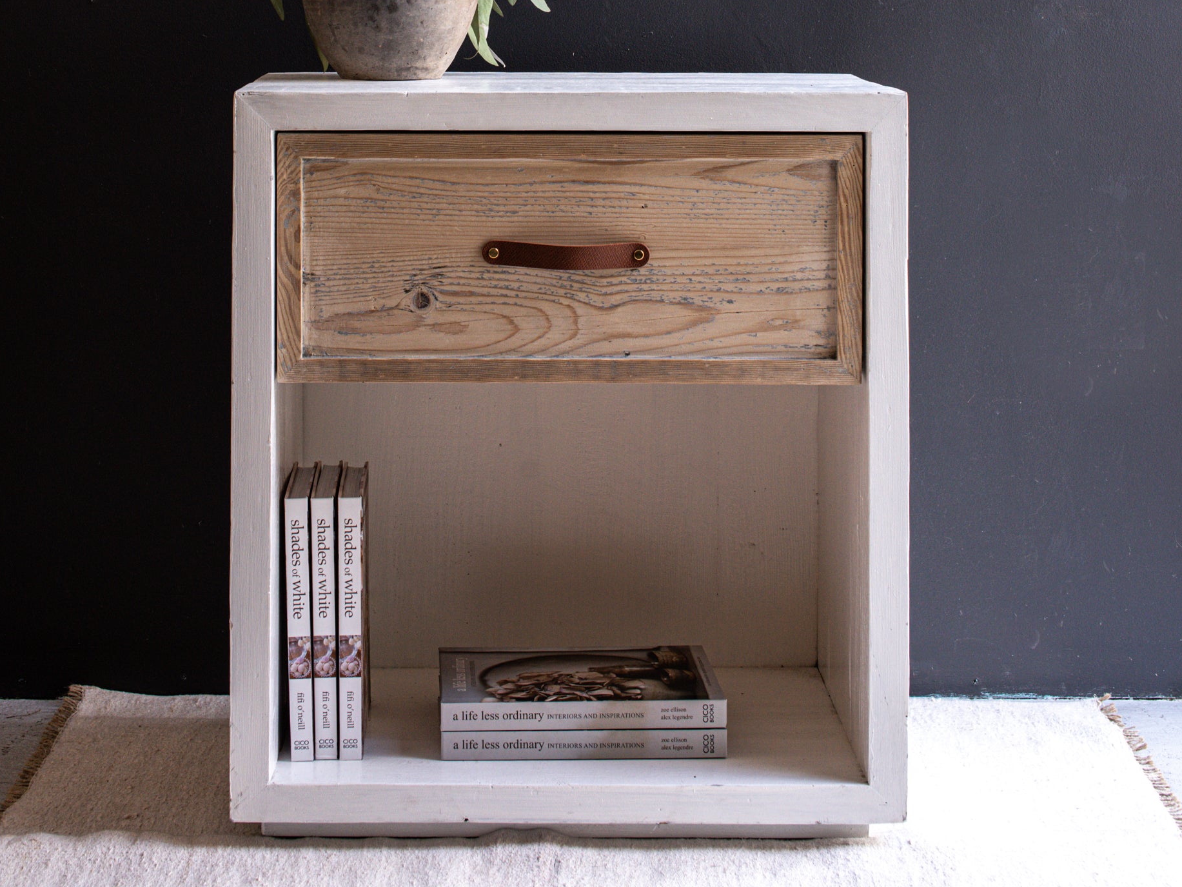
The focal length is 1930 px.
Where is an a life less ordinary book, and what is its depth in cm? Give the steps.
Pixel: (580, 689)
Edges: (440, 689), (723, 691)
Size in the image = sqrt((723 - 440)^2 + (691 - 689)^2) = 283 px
Actual size ≈ 26.4 cm
Distance from the camera = focal length * actual size / size in the image = 1930 * 26.4 / 283 = 180.0 cm
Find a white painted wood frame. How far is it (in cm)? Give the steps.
Pixel: (854, 517)
Edges: (483, 79), (690, 835)
Size in the image = sqrt((690 - 483)^2 + (835 - 79)^2) = 784 px
Actual size ≈ 69.1 cm
Distance from the camera = focal length * actual size / size in the image = 1930 * 69.1 / 784 = 170.1 cm
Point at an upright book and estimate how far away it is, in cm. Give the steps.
Pixel: (324, 611)
Edges: (321, 466), (326, 757)
Size in the image = sqrt((326 - 321)^2 + (757 - 466)^2) = 291 px
Actual size ≈ 26.3 cm
Distance from the camera = focal length * actual size / size in the image = 1930 * 26.3 / 291 = 174.4 cm
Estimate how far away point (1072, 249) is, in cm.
200.7
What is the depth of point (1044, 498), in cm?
202.1
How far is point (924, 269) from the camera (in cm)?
200.8
